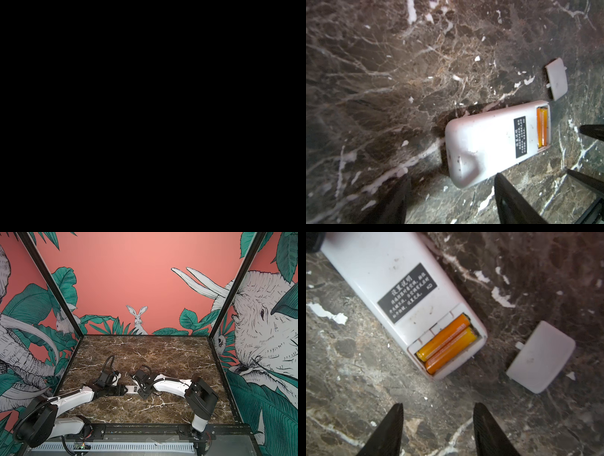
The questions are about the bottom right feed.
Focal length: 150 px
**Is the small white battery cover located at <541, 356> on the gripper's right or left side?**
Right.

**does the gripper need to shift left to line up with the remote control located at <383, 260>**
Yes.

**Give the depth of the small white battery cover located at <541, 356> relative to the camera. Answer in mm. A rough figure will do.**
119 millimeters.

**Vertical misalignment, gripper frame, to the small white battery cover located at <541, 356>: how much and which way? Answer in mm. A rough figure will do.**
Up by 13 millimeters.

